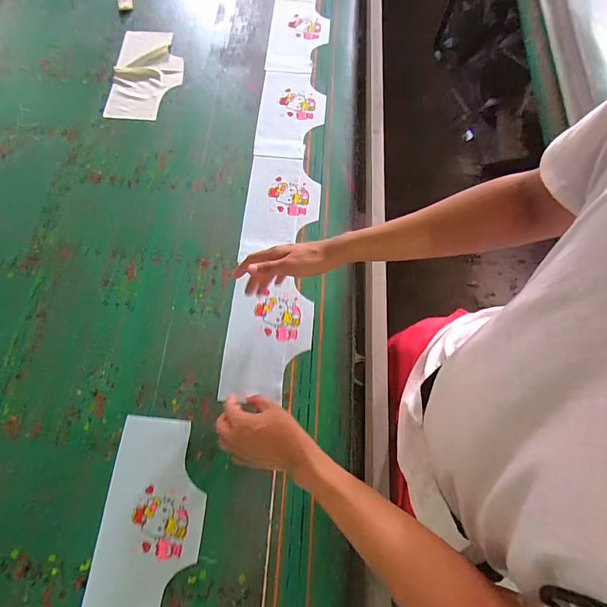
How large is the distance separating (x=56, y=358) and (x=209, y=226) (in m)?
0.375

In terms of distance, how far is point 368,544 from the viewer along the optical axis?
1.385 ft

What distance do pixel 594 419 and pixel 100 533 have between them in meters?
0.646

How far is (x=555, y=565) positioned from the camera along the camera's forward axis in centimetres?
21.4

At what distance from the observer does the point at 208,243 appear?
2.479ft

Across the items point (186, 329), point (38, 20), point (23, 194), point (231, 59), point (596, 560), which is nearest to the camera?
point (596, 560)

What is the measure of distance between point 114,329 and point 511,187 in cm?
67.0

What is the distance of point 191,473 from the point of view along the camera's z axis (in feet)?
1.984

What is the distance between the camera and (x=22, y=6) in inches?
42.61

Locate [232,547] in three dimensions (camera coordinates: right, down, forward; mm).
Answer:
(-109, 367, 572)

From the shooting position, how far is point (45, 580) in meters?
0.543

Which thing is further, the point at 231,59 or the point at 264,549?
the point at 231,59

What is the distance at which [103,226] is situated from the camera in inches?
29.39

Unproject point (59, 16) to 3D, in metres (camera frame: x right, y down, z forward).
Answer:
(-0.725, -0.850, 1.063)

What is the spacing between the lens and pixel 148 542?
1.852 ft

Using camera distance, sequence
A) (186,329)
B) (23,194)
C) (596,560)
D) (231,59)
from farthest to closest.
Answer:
(231,59) > (23,194) > (186,329) > (596,560)

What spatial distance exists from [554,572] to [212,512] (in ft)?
1.628

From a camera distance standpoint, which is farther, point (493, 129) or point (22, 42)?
point (493, 129)

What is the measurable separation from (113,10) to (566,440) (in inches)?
53.82

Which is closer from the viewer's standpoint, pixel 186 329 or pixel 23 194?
pixel 186 329

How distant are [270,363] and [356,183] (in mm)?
456

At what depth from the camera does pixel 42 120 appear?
87.1 centimetres

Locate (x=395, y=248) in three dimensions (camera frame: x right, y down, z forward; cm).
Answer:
(12.8, -7.9, 54.5)
